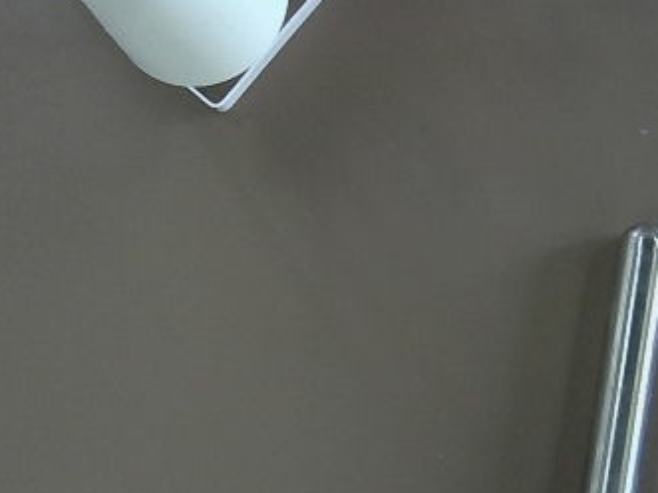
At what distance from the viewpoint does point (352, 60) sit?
45.0cm

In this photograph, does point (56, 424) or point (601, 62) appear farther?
point (56, 424)

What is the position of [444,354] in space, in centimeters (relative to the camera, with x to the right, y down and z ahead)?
(5.5, 5.2, 44.3)

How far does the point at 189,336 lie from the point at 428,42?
185 millimetres

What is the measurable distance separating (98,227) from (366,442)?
0.169 metres

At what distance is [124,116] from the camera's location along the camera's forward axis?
464 mm

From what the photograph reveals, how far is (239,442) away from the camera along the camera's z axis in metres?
0.455

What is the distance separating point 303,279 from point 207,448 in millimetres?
94

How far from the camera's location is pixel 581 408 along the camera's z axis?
43.5 centimetres

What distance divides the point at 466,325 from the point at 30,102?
0.799ft

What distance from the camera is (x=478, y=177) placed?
0.442m

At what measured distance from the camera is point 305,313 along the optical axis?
45.2cm

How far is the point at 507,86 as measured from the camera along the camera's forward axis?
0.441 m

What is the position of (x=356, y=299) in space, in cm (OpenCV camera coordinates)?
(1.4, 2.5, 44.9)

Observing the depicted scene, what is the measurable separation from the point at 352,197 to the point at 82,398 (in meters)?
0.166

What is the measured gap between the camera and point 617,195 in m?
0.435

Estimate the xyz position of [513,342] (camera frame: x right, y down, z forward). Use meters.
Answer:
(0.088, 0.046, 0.439)

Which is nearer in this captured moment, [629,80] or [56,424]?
[629,80]

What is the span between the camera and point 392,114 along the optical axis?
17.63 inches

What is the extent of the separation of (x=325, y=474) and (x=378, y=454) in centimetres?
2.8
